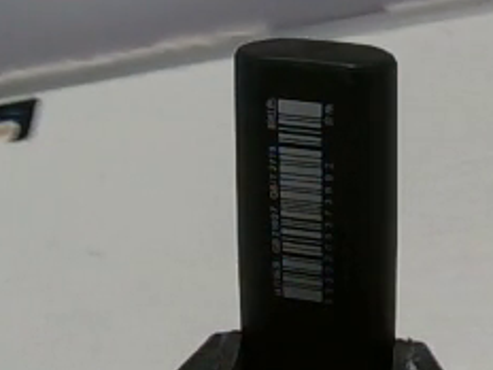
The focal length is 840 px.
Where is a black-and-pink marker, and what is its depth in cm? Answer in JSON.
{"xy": [313, 98], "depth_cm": 11.6}
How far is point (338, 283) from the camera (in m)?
0.127
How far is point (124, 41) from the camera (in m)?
0.547
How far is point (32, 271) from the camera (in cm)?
45.8
